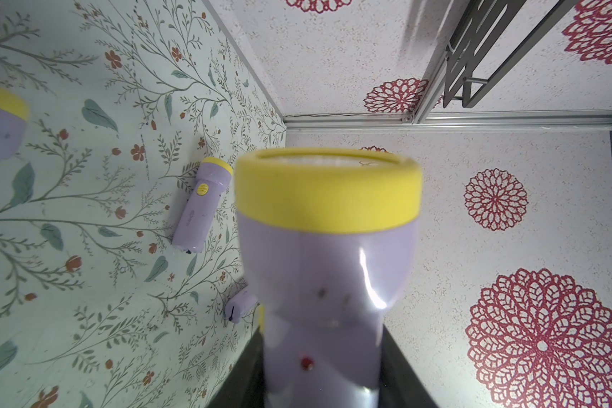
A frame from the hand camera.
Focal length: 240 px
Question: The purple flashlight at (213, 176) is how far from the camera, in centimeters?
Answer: 31.9 cm

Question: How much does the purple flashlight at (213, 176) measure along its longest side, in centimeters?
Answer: 11.7 cm

